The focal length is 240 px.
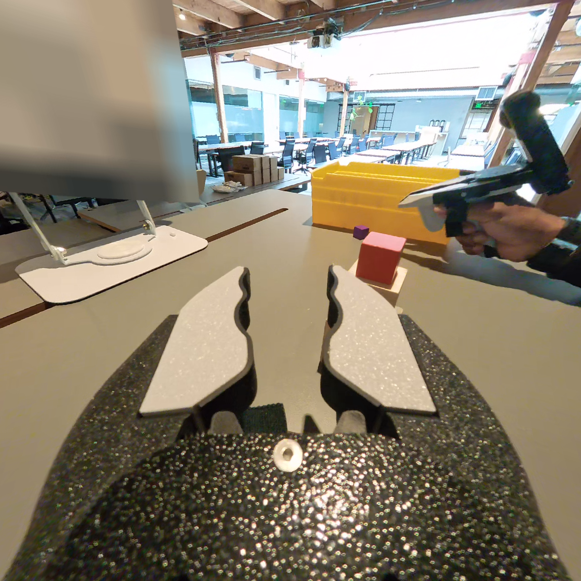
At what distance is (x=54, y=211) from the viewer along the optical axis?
3.600 metres

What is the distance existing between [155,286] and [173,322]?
0.266 metres

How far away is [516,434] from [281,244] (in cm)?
36.7

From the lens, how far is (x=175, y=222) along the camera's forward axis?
1.701 feet

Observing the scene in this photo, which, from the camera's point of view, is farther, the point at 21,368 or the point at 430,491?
the point at 21,368

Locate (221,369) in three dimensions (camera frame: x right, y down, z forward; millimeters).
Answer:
(-21, 23, 72)

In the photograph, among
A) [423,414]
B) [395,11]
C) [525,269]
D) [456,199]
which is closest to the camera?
[423,414]

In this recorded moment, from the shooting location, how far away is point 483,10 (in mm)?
3762

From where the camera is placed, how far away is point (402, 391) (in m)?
0.067

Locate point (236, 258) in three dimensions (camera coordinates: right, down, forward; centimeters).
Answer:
(-8.7, -5.2, 39.0)

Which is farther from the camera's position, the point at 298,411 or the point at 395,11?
the point at 395,11

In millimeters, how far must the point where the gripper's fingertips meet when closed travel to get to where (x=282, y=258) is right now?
250

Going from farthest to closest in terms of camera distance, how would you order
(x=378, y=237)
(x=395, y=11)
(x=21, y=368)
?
(x=395, y=11) → (x=21, y=368) → (x=378, y=237)

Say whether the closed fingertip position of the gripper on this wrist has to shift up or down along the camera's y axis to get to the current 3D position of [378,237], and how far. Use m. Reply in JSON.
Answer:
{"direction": "up", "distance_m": 0.028}

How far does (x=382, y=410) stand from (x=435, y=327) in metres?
0.240

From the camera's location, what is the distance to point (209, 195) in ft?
7.569

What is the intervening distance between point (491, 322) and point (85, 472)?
34.6 centimetres

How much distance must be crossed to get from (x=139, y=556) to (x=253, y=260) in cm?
35.7

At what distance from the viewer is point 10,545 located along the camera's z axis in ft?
0.403

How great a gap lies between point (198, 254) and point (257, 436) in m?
0.382

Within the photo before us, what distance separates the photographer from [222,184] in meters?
2.478

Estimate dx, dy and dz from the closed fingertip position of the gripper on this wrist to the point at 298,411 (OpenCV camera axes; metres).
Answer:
(0.006, 0.101, 0.040)

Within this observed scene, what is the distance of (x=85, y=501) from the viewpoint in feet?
0.152

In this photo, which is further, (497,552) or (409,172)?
(409,172)

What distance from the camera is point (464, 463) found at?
53 millimetres

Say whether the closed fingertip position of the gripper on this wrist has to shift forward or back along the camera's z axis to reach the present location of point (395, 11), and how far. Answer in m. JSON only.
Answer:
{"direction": "forward", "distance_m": 4.114}

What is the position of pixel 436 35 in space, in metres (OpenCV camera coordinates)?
(2.889, -5.034, 4.813)
